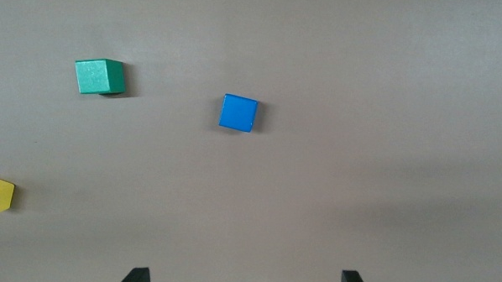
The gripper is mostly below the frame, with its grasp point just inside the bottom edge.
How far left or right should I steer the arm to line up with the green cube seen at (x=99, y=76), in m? left: 0.245
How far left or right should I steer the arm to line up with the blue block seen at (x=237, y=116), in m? left: 0.033
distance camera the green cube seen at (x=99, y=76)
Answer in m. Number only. 0.487
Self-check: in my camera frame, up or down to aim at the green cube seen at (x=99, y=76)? up
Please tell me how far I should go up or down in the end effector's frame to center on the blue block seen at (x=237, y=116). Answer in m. up: 0.087
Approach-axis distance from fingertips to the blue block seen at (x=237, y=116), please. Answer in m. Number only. 0.315
